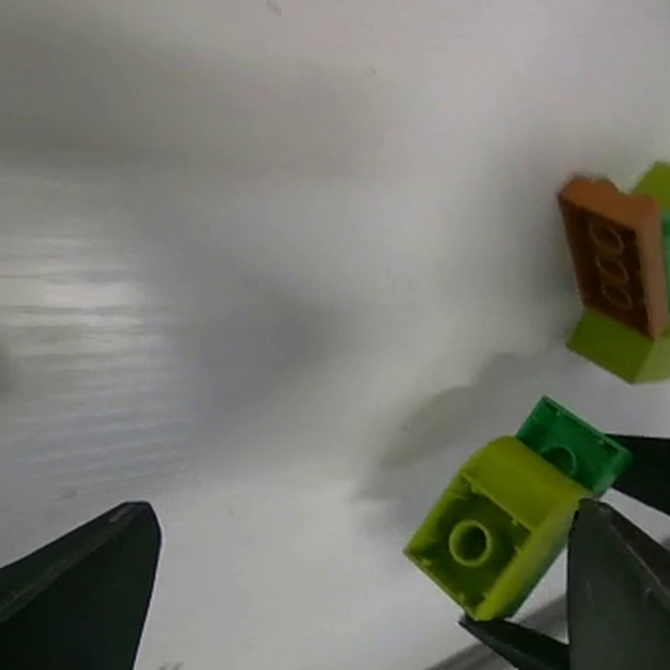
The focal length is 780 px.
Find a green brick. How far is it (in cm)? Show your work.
Location: (489, 538)
Edges: (450, 593), (546, 461)
Size in the image = √((546 − 450)² + (593 − 461)²) = 163 px
Physical size ≈ 5.1 cm
Depth = focal length × physical size ÷ size in the image = 780 × 5.1 ÷ 163 = 24.4 cm
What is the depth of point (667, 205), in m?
0.263
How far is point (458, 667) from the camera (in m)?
0.425
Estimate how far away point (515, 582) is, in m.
0.230
